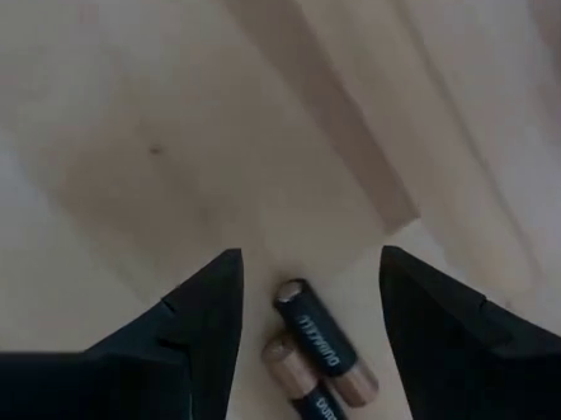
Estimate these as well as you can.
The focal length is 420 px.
Aiming the tool tip at the battery at (319, 336) without moving forward requires 0.7 centimeters to the right and 3.5 centimeters down.
